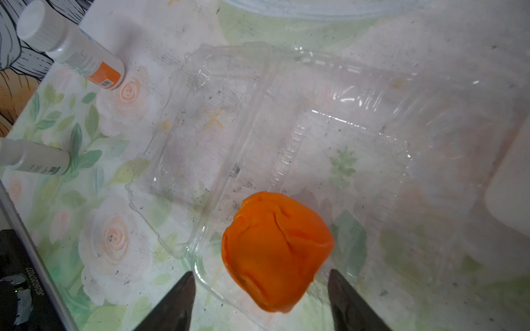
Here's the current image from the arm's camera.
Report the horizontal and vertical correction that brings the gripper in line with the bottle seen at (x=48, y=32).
Left 20.5 cm; up 12.1 cm.

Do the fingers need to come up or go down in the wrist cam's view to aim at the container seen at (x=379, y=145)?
Up.

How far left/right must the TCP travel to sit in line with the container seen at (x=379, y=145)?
Right 10.0 cm.

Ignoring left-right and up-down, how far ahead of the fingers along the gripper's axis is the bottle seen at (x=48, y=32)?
Approx. 15.1 cm.

